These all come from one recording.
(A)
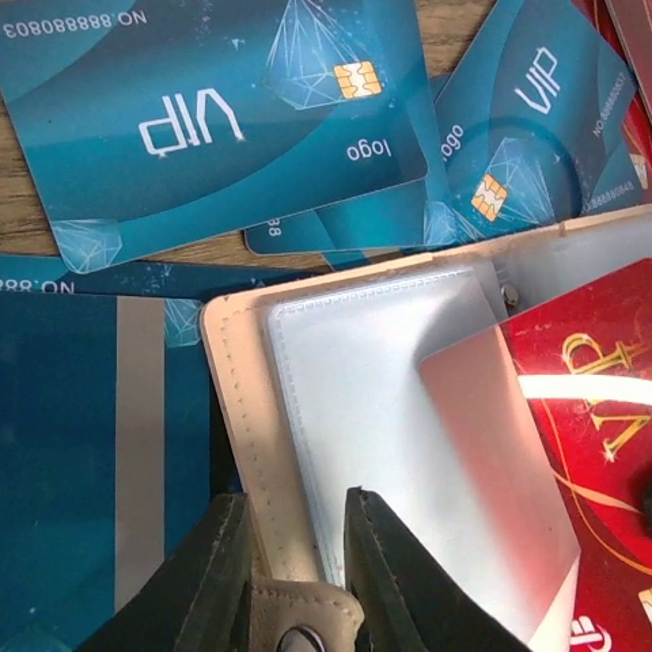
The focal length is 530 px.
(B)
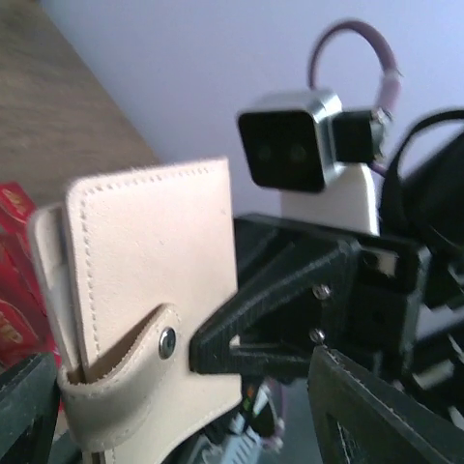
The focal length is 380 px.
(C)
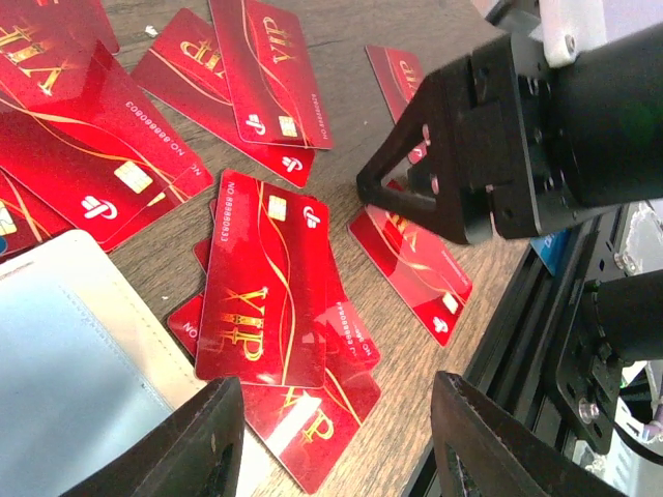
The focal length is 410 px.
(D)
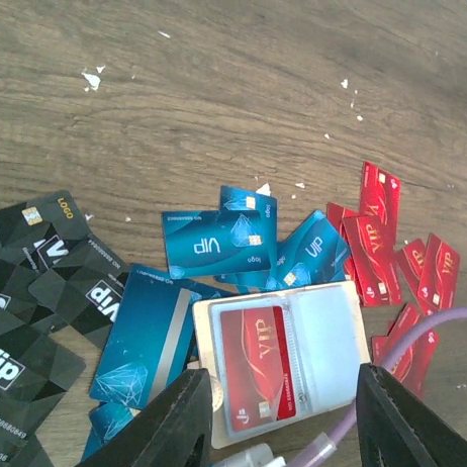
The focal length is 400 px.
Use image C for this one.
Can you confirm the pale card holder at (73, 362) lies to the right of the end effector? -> no
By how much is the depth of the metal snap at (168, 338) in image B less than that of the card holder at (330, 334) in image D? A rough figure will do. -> 223 millimetres
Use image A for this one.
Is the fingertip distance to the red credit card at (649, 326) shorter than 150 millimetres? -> yes
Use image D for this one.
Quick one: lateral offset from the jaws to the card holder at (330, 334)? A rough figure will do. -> right 40 millimetres
